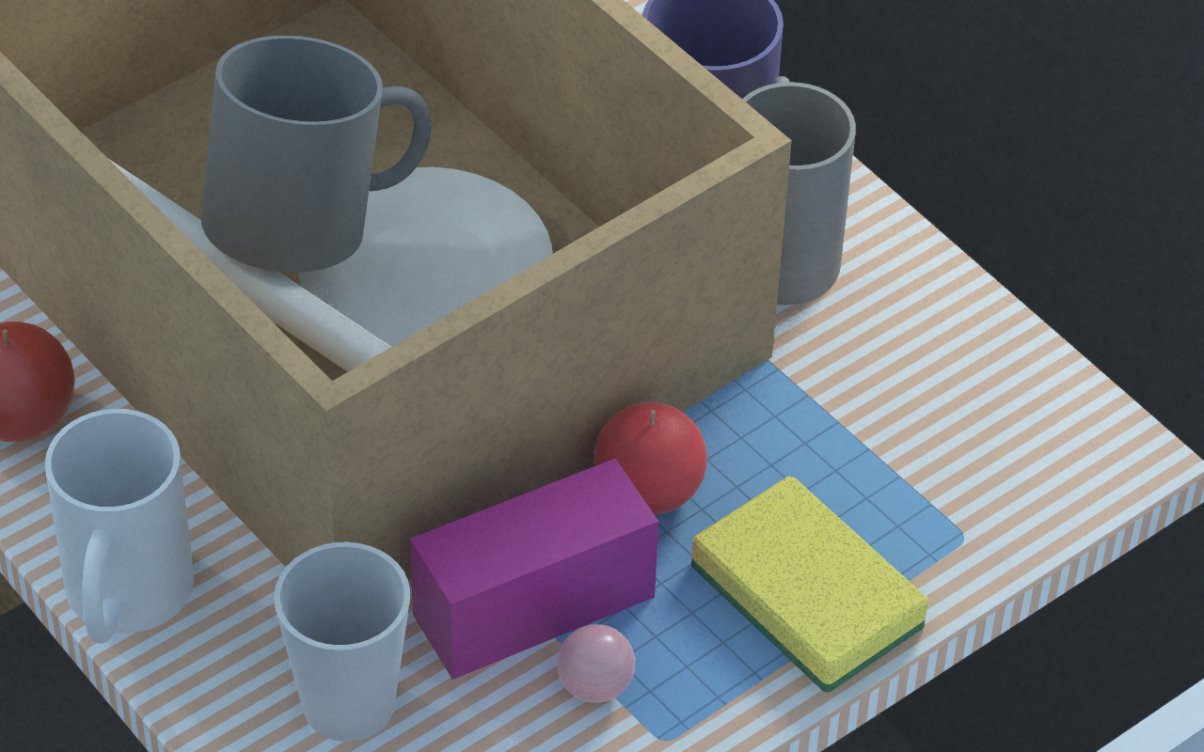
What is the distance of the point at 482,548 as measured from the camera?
5.553ft

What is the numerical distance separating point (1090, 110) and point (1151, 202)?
0.239ft

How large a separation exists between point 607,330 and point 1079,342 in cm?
68.5

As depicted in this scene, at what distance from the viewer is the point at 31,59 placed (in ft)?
6.255

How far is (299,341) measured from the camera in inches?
73.40

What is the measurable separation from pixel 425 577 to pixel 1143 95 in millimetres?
686

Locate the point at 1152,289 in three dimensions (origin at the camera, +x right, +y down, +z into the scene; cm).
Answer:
(36.8, -5.8, 223.3)

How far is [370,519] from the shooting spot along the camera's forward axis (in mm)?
1697

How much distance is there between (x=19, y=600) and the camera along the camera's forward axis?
9.521ft

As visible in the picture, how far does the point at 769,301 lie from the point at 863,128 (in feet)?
2.074

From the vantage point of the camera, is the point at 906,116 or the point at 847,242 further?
the point at 906,116

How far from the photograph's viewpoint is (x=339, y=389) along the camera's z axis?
162.0 cm

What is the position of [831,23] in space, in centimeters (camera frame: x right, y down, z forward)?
(16.5, -25.4, 240.6)

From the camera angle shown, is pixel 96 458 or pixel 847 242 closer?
pixel 96 458

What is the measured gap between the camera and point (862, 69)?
2.401 meters

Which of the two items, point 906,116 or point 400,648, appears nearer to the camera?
point 400,648

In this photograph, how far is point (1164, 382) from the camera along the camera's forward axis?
227.2cm
